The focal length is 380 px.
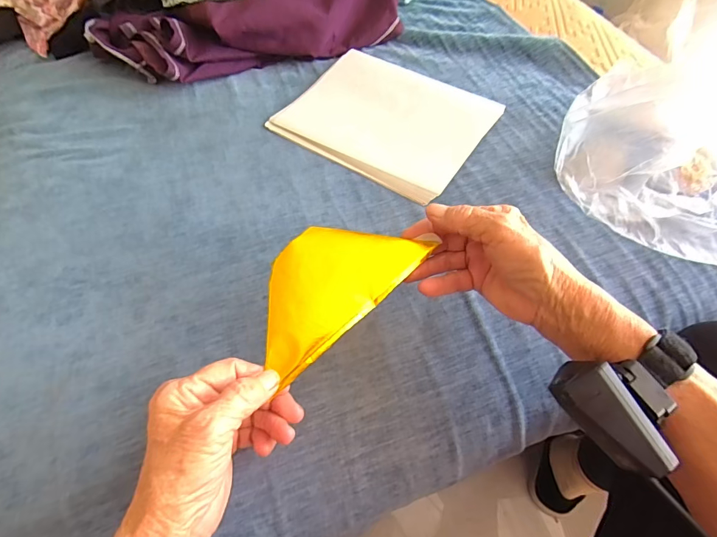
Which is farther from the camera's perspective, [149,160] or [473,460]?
[149,160]

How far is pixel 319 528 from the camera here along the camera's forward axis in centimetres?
30.0

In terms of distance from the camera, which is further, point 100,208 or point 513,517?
point 513,517

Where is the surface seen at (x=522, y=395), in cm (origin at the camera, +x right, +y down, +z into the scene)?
(13.9, 10.8, 32.6)

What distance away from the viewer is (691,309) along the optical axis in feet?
1.158

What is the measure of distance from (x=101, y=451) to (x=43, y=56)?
25.62 inches

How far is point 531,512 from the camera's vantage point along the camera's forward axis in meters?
0.619

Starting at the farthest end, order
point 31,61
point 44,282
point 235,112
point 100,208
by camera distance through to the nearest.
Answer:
point 31,61 → point 235,112 → point 100,208 → point 44,282

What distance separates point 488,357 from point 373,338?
10.2 cm

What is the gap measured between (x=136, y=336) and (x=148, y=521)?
190mm

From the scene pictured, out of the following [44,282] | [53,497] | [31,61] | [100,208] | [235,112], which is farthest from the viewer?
[31,61]

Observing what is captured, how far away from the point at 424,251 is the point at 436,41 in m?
0.430

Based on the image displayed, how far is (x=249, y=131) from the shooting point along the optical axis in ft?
1.685

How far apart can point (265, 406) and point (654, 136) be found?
15.10 inches

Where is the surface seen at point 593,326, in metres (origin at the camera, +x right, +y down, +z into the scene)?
(0.156, 0.039, 0.255)

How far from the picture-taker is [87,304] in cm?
38.1

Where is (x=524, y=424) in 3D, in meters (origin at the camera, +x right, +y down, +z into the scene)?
(0.141, 0.133, 0.327)

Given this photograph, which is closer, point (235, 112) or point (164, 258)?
point (164, 258)

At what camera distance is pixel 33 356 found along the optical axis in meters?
0.351

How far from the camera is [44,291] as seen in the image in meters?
0.388

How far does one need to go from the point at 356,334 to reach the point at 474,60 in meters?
0.463

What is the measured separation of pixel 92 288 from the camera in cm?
39.1

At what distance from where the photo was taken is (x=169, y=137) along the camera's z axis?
0.510 meters
